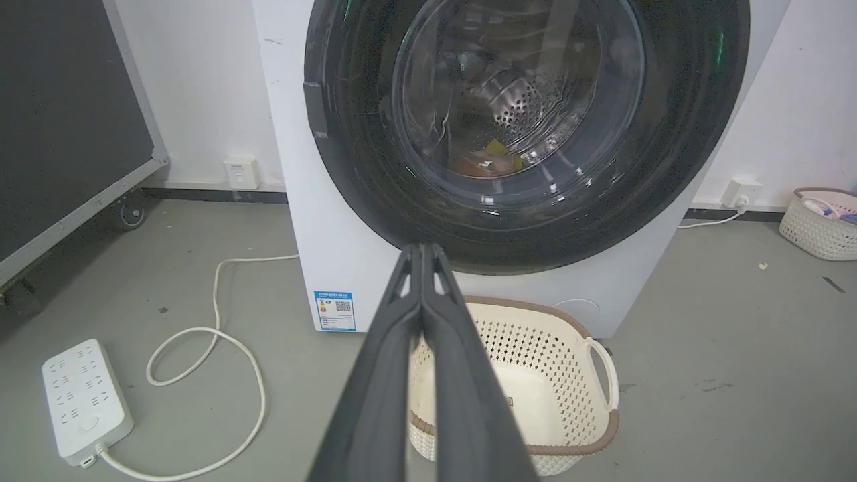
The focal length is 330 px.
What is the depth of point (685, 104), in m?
0.378
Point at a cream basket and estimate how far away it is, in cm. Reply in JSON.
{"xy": [539, 345], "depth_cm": 61.2}
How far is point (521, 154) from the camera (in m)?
0.483
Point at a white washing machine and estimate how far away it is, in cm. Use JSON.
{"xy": [501, 126], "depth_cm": 46.2}
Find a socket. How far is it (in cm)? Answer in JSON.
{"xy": [745, 188], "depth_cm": 106.9}
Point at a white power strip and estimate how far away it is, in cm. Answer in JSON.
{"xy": [90, 417], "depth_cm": 50.8}
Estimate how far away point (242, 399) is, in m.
0.577
